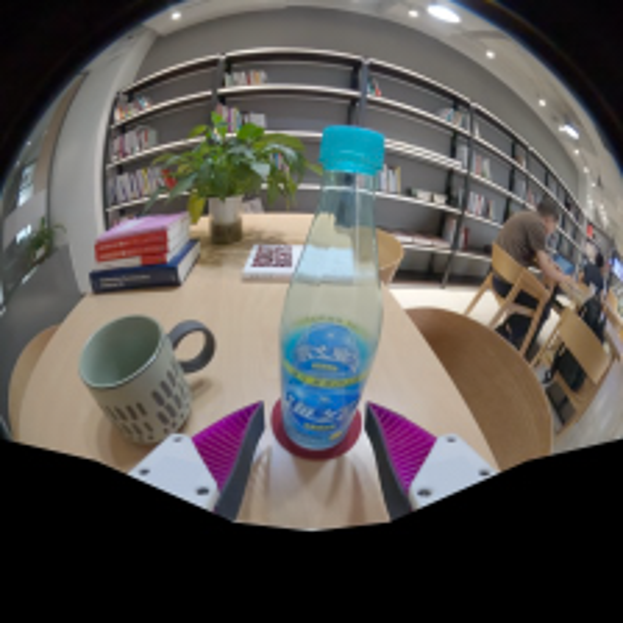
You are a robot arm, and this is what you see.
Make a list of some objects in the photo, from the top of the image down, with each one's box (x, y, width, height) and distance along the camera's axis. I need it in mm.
green potted plant: [145, 114, 178, 131]; 431 mm
clear plastic bottle: [281, 125, 103, 326]; 119 mm
book: [95, 211, 94, 42]; 366 mm
wooden chair: [375, 228, 28, 56]; 827 mm
book: [389, 231, 25, 14]; 1928 mm
book: [97, 234, 92, 36]; 380 mm
book: [89, 239, 111, 56]; 398 mm
book: [242, 245, 61, 36]; 492 mm
green ceramic mug: [78, 314, 136, 131]; 200 mm
red round coaster: [270, 400, 92, 59]; 221 mm

